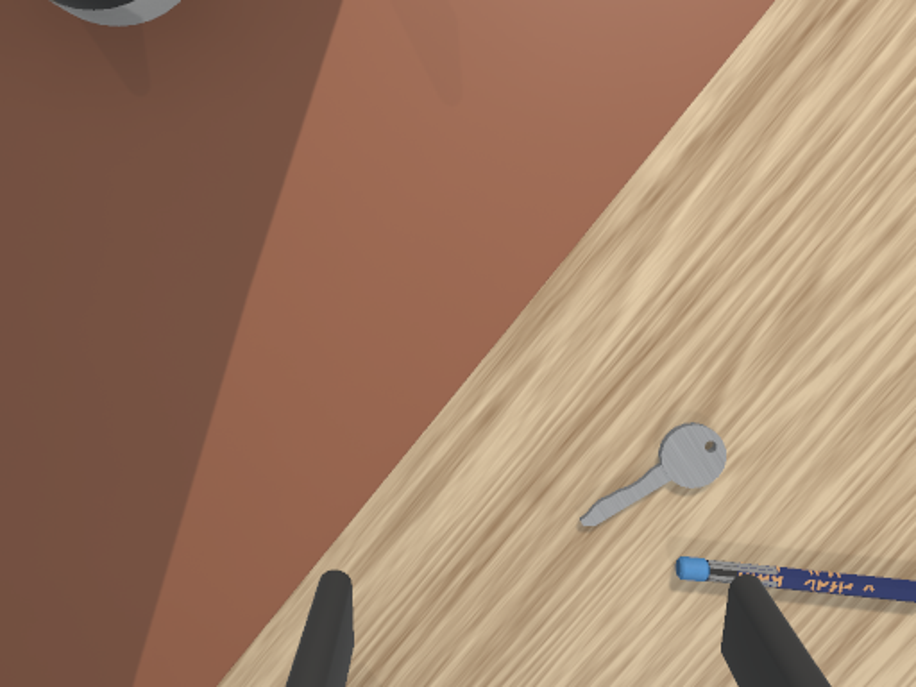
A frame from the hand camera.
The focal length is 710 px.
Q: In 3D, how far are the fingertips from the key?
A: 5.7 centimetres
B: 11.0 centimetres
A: B
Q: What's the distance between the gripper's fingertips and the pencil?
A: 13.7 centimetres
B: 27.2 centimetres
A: A
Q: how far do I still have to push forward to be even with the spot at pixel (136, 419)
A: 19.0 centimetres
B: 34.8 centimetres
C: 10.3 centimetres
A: C
